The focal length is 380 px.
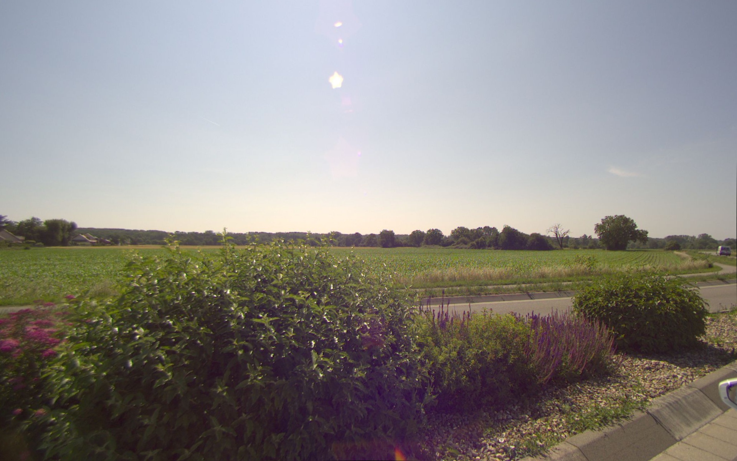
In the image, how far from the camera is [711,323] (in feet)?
21.2

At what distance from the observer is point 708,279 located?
1579 cm

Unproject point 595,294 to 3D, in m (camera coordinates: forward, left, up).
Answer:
(5.54, -3.28, -0.86)

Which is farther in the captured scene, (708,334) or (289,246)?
(708,334)

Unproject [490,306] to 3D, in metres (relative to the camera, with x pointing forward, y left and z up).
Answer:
(9.11, -2.87, -1.69)

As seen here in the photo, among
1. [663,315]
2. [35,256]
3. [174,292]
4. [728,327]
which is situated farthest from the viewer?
[35,256]

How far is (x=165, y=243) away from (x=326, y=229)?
3.28 ft

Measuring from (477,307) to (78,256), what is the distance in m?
53.2

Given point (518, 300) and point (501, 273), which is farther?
point (501, 273)

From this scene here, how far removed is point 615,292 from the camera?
529 centimetres

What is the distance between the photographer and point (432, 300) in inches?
388

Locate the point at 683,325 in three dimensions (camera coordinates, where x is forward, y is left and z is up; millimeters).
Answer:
(4911, -4053, -1151)

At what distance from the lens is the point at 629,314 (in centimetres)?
500

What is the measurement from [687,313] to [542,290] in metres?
6.51

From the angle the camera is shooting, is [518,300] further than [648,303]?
Yes

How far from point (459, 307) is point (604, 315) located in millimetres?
3881

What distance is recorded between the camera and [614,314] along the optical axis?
5083 mm

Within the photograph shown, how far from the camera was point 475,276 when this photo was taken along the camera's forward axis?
16273 mm

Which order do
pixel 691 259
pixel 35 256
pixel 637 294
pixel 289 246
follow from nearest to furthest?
pixel 289 246 < pixel 637 294 < pixel 691 259 < pixel 35 256

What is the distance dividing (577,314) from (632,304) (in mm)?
808

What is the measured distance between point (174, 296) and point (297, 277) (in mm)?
10495

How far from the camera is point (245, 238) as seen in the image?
8.12 ft

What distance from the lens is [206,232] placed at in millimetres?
2234
